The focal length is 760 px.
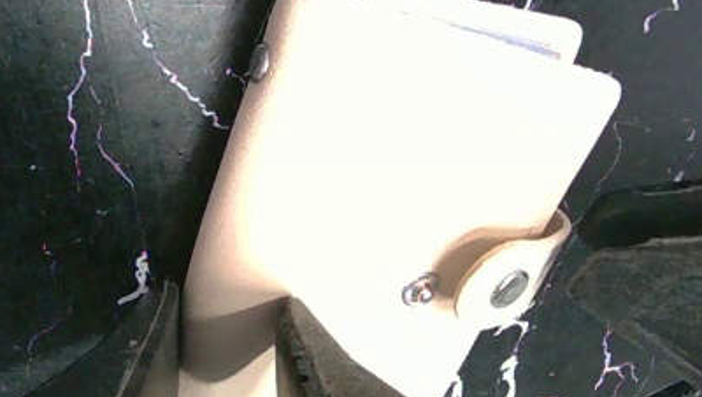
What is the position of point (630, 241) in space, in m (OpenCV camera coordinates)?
(0.061, 0.010, 0.178)

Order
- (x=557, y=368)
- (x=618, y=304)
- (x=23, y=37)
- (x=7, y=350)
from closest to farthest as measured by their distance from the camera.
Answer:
(x=23, y=37)
(x=7, y=350)
(x=618, y=304)
(x=557, y=368)

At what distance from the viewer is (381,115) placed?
0.133 m

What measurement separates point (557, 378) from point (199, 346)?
0.142 metres

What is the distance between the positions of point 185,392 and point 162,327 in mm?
35

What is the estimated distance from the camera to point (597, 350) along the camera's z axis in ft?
0.829

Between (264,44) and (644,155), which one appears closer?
(264,44)

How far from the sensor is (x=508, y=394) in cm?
23.9

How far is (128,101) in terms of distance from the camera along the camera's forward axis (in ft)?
0.404

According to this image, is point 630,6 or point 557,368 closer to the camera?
point 630,6

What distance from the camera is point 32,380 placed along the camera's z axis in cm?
14.2

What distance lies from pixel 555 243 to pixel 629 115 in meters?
0.047

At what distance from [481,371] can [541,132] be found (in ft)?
0.314

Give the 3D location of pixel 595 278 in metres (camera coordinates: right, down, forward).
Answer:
(0.047, 0.016, 0.158)

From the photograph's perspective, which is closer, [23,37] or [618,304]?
[23,37]

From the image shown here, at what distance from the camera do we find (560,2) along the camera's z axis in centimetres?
16.4

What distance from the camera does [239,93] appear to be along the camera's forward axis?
0.134 metres

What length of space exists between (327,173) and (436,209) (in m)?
0.027

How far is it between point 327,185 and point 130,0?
46mm

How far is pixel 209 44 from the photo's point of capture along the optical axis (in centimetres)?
12.6

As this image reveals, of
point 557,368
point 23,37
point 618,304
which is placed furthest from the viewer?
point 557,368

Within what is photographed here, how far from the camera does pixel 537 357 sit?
0.237 m

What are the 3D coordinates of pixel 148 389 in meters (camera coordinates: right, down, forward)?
(-0.027, 0.026, 0.099)
